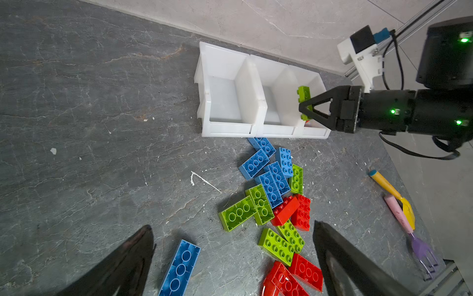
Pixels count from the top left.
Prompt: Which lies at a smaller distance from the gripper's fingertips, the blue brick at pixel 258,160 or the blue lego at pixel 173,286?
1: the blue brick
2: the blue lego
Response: 2

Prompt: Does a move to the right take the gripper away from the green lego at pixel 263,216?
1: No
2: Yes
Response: 1

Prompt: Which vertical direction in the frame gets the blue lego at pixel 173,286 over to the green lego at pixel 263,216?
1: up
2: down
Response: 1

